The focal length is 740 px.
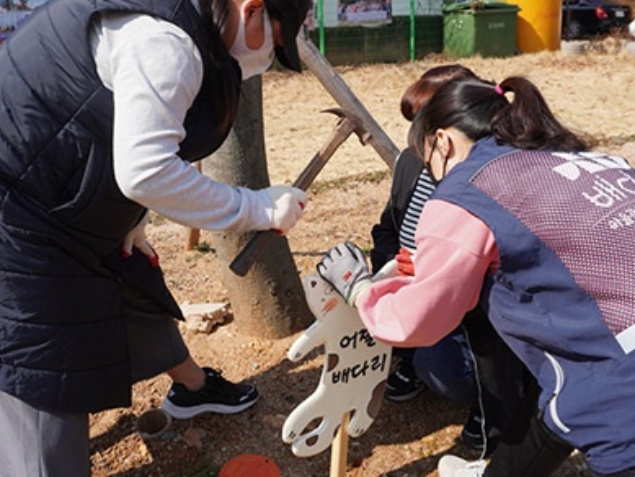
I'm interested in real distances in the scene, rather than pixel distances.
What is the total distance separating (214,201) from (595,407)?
861 millimetres

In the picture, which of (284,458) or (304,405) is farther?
(284,458)

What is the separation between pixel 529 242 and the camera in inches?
55.6

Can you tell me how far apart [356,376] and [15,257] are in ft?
2.95

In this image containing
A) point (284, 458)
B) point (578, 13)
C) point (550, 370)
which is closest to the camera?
point (550, 370)

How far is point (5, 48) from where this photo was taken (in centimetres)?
163

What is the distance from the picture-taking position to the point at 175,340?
2335 millimetres

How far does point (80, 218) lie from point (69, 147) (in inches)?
6.8

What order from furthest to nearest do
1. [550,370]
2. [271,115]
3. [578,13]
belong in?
[578,13], [271,115], [550,370]

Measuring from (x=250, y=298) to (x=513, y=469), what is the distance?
132 cm

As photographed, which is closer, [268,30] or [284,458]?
[268,30]

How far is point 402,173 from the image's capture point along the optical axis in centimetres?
254

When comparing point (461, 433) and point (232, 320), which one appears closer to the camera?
point (461, 433)

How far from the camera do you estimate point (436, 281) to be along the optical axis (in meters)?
1.50

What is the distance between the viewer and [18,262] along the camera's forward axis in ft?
5.42

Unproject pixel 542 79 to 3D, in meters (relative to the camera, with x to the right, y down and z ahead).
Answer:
(3.26, -2.30, 10.56)

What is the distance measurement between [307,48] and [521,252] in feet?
5.08

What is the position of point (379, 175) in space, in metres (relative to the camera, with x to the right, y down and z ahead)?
(0.46, -0.47, 5.46)

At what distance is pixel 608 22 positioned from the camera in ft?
50.8

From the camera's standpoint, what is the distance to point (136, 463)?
238 centimetres

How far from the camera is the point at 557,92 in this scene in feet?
31.1

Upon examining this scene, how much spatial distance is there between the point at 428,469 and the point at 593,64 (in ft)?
34.8

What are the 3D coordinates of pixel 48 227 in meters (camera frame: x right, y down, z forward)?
(-0.59, -0.02, 1.63)
